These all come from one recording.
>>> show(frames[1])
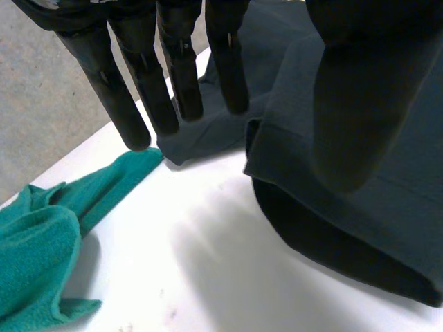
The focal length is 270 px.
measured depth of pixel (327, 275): 17.2 cm.
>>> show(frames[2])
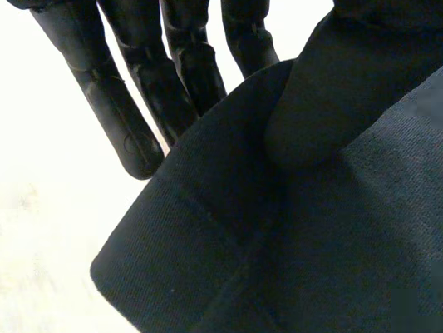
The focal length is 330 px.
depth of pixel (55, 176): 64.3 cm.
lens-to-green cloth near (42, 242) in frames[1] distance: 25.5 cm.
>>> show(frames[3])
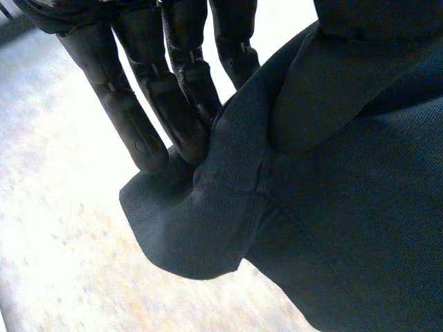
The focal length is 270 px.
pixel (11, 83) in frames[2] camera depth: 64.2 cm.
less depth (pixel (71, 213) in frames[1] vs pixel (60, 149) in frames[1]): Pixel (71, 213) in frames[1].
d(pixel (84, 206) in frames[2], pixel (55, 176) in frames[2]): 8.1 cm.
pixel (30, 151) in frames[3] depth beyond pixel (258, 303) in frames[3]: 28.5 cm.
